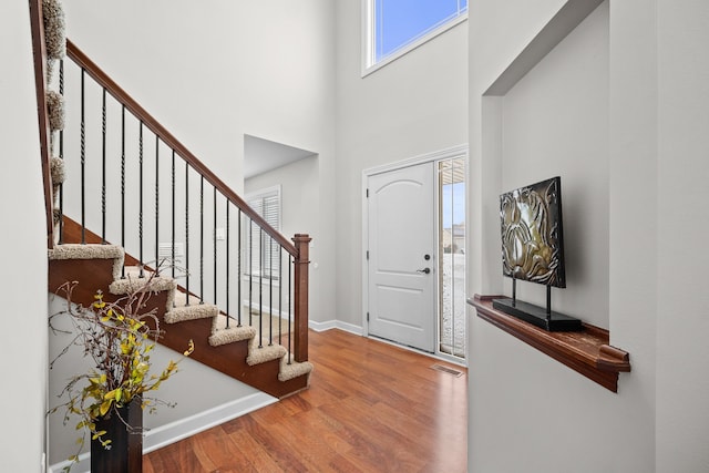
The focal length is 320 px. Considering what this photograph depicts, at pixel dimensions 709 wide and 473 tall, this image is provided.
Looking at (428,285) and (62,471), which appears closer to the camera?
(62,471)

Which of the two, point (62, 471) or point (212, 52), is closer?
point (62, 471)

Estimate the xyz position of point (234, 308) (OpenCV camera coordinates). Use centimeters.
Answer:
(-166, 99, 436)

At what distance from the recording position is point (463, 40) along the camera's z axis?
3.04 m

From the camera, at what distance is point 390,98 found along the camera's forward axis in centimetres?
379

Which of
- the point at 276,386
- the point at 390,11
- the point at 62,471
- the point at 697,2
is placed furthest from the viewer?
the point at 390,11

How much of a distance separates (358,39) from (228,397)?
14.1 feet

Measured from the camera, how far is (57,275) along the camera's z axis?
61.3 inches

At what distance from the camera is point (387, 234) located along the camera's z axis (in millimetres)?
3779

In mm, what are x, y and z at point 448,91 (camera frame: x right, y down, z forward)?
(944, -1464, 3189)

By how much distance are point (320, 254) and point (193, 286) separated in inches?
66.2

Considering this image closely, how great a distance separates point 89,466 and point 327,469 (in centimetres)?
128

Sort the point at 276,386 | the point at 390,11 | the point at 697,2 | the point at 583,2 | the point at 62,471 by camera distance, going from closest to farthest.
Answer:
1. the point at 697,2
2. the point at 583,2
3. the point at 62,471
4. the point at 276,386
5. the point at 390,11

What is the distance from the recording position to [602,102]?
1.04 meters

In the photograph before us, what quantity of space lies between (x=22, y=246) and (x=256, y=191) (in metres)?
5.26

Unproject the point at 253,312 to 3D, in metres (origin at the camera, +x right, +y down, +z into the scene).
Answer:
(-1.62, 1.22, 5.07)

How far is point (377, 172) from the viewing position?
389 cm

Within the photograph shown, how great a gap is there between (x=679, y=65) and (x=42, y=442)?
2.22m

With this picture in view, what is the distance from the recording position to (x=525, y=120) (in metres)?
1.42

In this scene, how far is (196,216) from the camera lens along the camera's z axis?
123 inches

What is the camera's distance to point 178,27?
10.0 ft

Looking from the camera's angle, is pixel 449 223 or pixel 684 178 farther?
pixel 449 223

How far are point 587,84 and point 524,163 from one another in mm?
390
